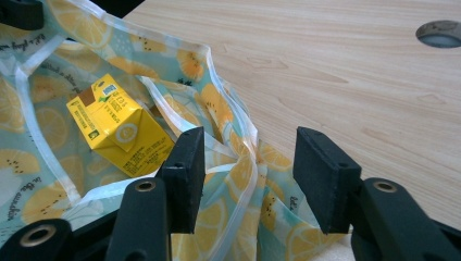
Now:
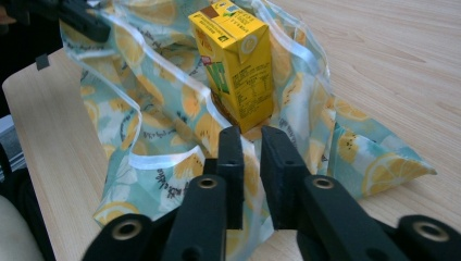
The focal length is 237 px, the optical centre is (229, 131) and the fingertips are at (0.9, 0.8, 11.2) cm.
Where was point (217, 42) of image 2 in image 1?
[88, 141]
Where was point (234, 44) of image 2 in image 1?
[105, 139]
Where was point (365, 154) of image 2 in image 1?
[283, 223]
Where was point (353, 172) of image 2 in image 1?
[276, 241]
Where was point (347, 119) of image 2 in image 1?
[272, 169]
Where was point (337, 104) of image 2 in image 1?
[263, 152]
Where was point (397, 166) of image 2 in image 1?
[313, 236]
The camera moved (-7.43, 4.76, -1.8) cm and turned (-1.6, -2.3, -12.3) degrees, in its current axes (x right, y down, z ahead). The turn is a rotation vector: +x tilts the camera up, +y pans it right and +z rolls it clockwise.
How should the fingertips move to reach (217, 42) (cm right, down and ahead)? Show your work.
Match in image 1: (88, 141)
Lens distortion: small
Corrected for the turn = (88, 141) rotated by (1.6, 2.3, 12.3) degrees = (102, 106)
Shift in x = 102 - 217 = -115 px
Pixels from centre = 102 - 229 = -127 px
Depth = (focal length · move right - pixels from centre · move ahead) / shift = (237 · (-7.43) - (-127) · (-1.8)) / (-115) = (-1760.91 - 228.6) / (-115) = -1989.51 / (-115) = 17.3 cm
Right of the camera = (x - centre x) · depth / focal length = (217 - 229) · 17.3 / 237 = -0.9 cm
Down from the camera = (y - centre y) · depth / focal length = (42 - 131) · 17.3 / 237 = -6.5 cm
Offset = (right, down, depth) - fingertips = (-0.9, -6.5, 17.3) - (0.9, 0.8, 11.2) = (-1.8, -7.3, 6.1) cm
Between the fingers? no
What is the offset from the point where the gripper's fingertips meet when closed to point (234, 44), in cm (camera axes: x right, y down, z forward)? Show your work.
Match in image 1: (105, 139)
Lens distortion: small
Corrected for the turn = (105, 139) rotated by (1.6, 2.3, 12.3) degrees = (119, 107)
Shift in x = 119 - 234 = -115 px
Pixels from centre = 119 - 229 = -110 px
Depth = (focal length · move right - pixels from centre · move ahead) / shift = (237 · (-7.43) - (-110) · (-1.8)) / (-115) = (-1760.91 - 198) / (-115) = -1958.91 / (-115) = 17.0 cm
Right of the camera = (x - centre x) · depth / focal length = (234 - 229) · 17.0 / 237 = 0.4 cm
Down from the camera = (y - centre y) · depth / focal length = (44 - 131) · 17.0 / 237 = -6.2 cm
Offset = (right, down, depth) - fingertips = (0.4, -6.2, 17.0) - (0.9, 0.8, 11.2) = (-0.5, -7.0, 5.8) cm
Between the fingers? no
